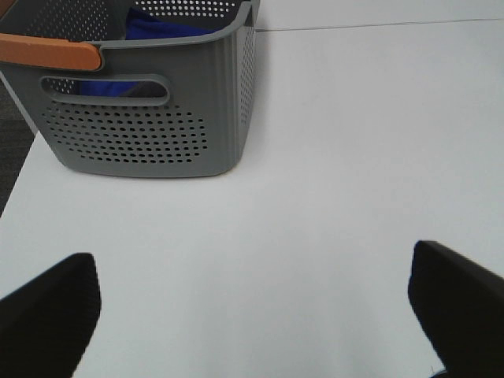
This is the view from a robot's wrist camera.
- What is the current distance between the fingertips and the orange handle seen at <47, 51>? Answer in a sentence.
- The Euclidean distance from the gripper fingertips to the orange handle seen at <47, 51> is 11.9 inches.
